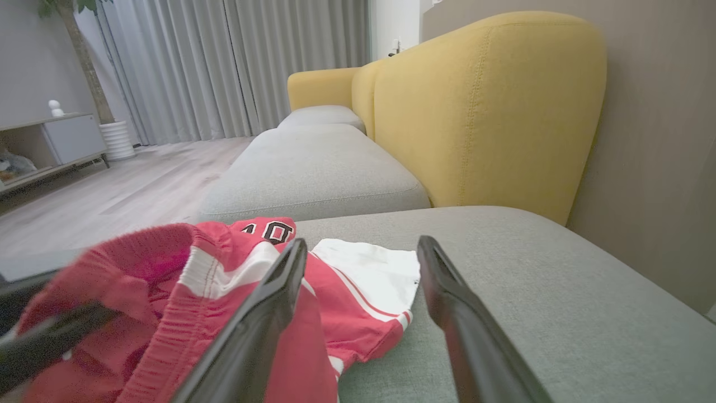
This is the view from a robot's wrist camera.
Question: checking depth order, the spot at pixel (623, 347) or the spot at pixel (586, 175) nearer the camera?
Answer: the spot at pixel (623, 347)

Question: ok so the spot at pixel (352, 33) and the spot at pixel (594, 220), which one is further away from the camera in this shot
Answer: the spot at pixel (352, 33)

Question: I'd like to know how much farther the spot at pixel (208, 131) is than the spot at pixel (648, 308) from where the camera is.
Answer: ~317.1 cm

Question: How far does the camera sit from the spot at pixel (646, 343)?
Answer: ~22.1 cm

